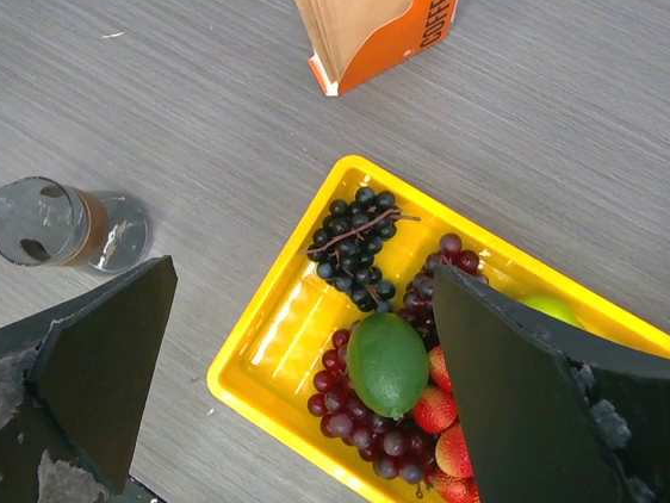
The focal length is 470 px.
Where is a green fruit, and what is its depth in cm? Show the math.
Location: (388, 362)
Edge pixels: (351, 335), (422, 393)
Apparent size = √((422 - 351)² + (393 - 335)²) = 92 px
Physical size ≈ 7.0 cm
Distance from the camera = focal length · physical size / apparent size = 470 · 7.0 / 92 = 35.8 cm
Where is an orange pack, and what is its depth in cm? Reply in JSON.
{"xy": [372, 11], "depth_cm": 43.7}
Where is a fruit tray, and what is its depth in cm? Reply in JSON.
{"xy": [266, 365], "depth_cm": 46.1}
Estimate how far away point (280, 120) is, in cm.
49.4
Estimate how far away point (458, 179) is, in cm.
47.2
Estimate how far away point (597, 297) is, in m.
0.388
